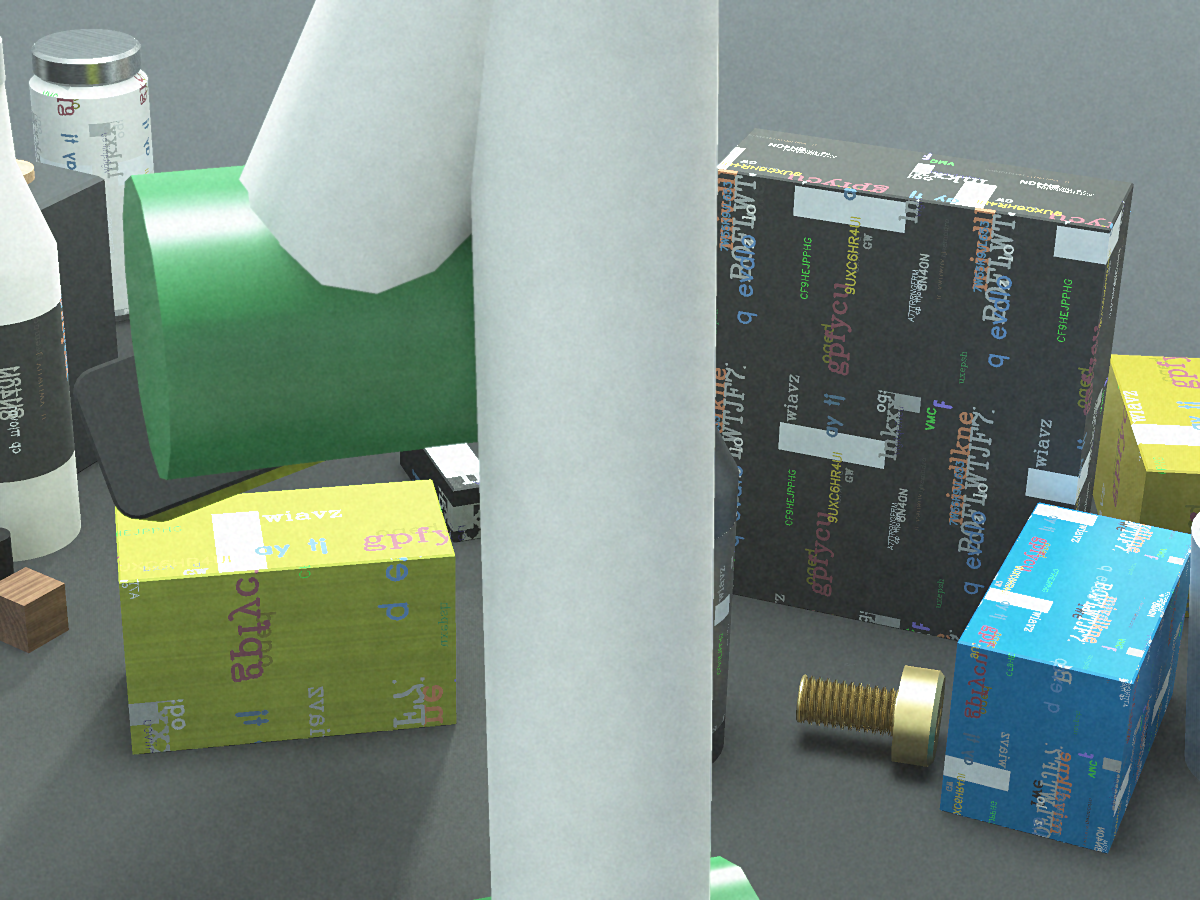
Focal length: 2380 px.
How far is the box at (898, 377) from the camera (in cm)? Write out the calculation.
Actual span ≈ 20.4 cm
Edge pixels: (866, 621), (928, 153)
Apparent span = √((928 − 866)² + (621 − 153)²) = 472 px
Depth = focal length × actual span / apparent span = 2380 × 20.4 / 472 = 102.9 cm
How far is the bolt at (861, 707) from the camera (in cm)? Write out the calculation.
Actual span ≈ 5.7 cm
Edge pixels: (798, 698), (940, 719)
Apparent span = √((940 − 798)² + (719 − 698)²) = 144 px
Depth = focal length × actual span / apparent span = 2380 × 5.7 / 144 = 94.2 cm
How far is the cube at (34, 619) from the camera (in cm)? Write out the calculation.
Actual span ≈ 3.3 cm
Edge pixels: (34, 571), (34, 649)
Apparent span = 649 − 571 = 78 px
Depth = focal length × actual span / apparent span = 2380 × 3.3 / 78 = 100.7 cm
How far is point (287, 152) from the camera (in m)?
0.530
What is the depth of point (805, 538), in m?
1.027
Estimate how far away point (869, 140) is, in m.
1.574
